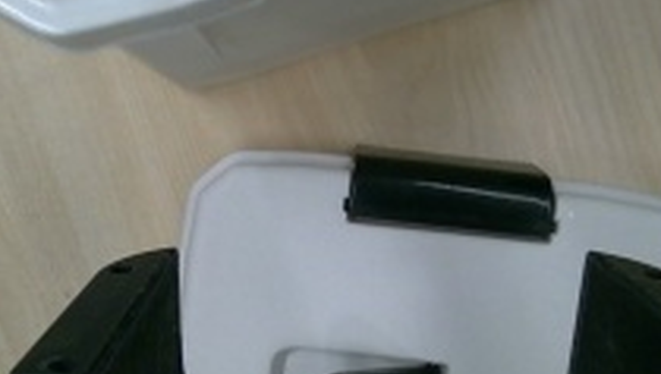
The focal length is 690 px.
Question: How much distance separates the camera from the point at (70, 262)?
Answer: 0.253 m

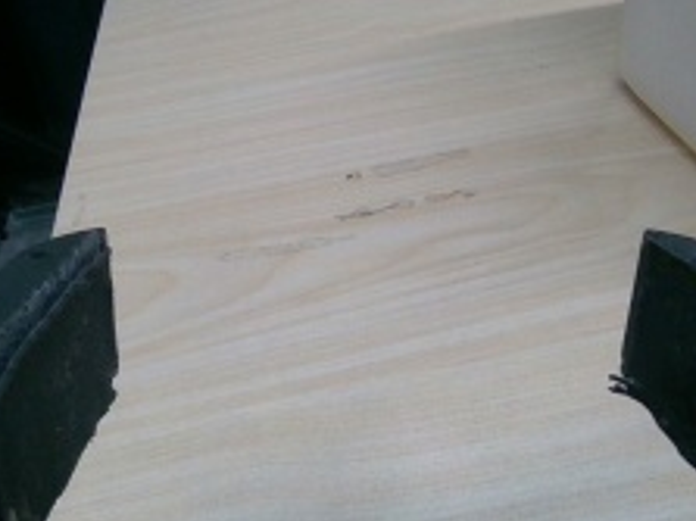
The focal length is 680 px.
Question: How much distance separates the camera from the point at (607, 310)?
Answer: 0.218 m

